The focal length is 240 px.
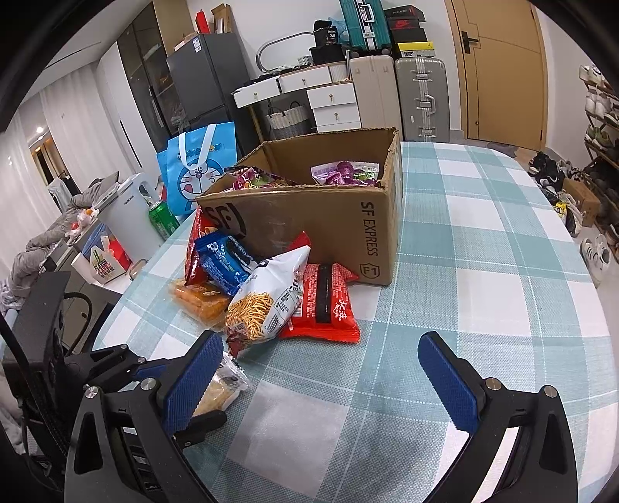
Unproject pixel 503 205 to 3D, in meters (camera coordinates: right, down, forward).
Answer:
(0.271, -0.094, 0.268)

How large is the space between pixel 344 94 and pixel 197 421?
72.75 inches

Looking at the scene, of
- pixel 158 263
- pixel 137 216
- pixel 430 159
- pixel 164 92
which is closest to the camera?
pixel 158 263

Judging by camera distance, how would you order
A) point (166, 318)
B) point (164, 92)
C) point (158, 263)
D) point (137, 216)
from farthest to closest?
point (164, 92)
point (137, 216)
point (158, 263)
point (166, 318)

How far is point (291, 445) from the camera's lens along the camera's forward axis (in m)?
0.138

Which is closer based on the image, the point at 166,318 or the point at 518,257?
the point at 518,257

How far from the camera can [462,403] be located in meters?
0.063

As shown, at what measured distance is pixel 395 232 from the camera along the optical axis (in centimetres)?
20.8

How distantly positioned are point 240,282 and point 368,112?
171.4cm

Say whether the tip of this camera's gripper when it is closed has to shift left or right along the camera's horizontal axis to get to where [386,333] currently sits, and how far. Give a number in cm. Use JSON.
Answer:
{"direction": "right", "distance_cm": 5.3}

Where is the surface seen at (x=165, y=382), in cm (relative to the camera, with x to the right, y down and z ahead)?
(-5.7, 4.2, 6.5)

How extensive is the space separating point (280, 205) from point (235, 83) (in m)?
2.276

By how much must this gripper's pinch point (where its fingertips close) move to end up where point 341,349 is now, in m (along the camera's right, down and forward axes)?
(0.015, 0.030, 0.059)

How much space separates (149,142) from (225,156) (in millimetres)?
2661

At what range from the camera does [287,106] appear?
1917mm

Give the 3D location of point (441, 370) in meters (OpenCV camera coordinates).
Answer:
(0.050, 0.043, 0.084)

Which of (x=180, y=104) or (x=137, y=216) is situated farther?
(x=180, y=104)

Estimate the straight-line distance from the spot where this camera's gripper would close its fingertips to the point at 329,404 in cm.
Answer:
7.1

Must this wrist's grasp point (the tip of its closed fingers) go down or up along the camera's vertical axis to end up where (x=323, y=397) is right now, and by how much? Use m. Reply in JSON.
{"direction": "down", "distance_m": 0.061}

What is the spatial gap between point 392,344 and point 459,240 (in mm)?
150

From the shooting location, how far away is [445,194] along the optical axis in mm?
310

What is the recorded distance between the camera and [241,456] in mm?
133

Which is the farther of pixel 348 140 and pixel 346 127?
pixel 346 127

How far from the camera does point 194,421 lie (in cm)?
12.4

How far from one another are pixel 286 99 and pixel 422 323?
2408 mm

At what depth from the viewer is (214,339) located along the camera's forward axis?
0.101 metres

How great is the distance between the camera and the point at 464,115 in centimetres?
151.3
